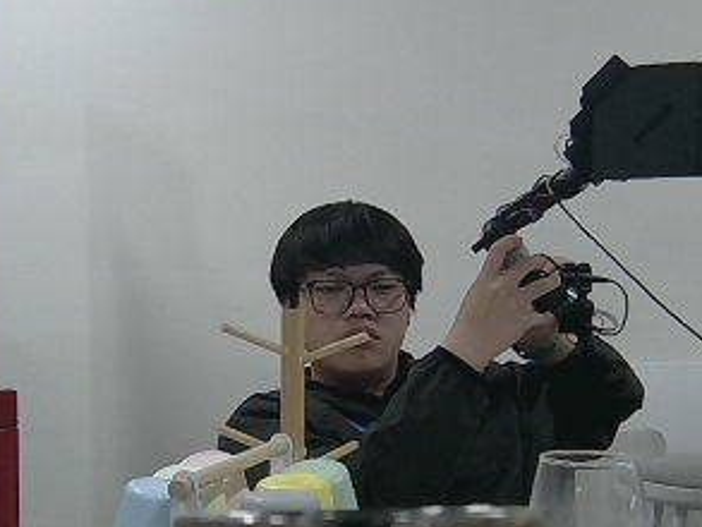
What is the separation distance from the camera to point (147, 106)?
2.678 meters

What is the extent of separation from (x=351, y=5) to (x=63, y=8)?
70.6cm

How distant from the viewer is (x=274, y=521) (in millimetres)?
119

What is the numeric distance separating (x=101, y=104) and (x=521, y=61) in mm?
989

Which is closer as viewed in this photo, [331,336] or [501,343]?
[501,343]

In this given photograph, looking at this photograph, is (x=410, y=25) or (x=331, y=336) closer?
(x=331, y=336)

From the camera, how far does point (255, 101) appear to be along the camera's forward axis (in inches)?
103.68

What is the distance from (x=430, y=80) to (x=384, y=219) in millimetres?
1092

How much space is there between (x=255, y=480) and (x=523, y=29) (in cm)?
178.7

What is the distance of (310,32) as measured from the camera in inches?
103.04

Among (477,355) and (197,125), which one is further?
(197,125)

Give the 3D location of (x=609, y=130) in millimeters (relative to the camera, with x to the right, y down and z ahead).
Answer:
(276, -141, 1231)

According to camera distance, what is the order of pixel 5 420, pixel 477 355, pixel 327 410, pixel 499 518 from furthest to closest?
pixel 327 410 > pixel 477 355 > pixel 5 420 > pixel 499 518

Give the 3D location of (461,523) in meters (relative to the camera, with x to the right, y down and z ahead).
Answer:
(0.012, 0.028, 0.120)

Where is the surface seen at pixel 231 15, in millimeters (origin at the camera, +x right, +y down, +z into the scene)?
(-281, -576, 2651)

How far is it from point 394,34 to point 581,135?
138.1 centimetres

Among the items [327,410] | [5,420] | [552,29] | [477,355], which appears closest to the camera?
[5,420]

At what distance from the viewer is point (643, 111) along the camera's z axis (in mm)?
1221

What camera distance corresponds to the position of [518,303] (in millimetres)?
1308

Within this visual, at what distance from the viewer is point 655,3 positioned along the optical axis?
248.7 cm

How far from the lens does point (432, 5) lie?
257.1cm

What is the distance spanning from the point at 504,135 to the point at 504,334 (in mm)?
1292

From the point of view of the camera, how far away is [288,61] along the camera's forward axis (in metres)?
2.623
